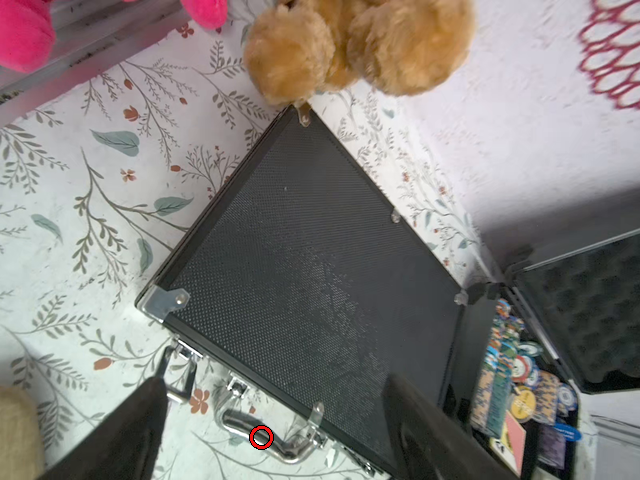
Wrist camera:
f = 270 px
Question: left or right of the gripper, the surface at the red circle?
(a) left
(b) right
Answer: a

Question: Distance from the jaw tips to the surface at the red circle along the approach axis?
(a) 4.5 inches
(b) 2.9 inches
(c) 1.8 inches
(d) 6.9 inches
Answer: b

